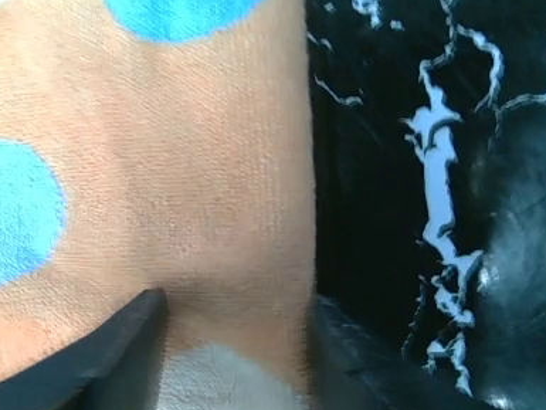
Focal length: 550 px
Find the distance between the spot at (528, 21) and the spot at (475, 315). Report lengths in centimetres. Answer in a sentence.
In the real scene, the spot at (528, 21) and the spot at (475, 315) are separated by 7.2 cm, point to point.
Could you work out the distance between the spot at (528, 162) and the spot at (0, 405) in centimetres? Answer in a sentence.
A string stretched from the spot at (528, 162) to the spot at (0, 405) would measure 12.5 cm.
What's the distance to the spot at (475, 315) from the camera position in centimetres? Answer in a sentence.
From the lens, the spot at (475, 315) is about 14.3 cm away.
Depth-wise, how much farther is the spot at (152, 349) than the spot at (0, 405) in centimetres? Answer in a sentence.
The difference in camera distance, the spot at (152, 349) minus the spot at (0, 405), is 6.1 cm.
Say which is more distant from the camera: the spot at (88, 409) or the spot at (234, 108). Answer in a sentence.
Of the spot at (88, 409) and the spot at (234, 108), the more remote from the camera is the spot at (234, 108).
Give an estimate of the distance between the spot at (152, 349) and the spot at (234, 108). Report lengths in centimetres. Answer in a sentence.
Taking depth into account, the spot at (152, 349) and the spot at (234, 108) are 6.2 cm apart.
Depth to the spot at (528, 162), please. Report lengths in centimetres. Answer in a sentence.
Looking through the camera, the spot at (528, 162) is about 13.8 cm away.
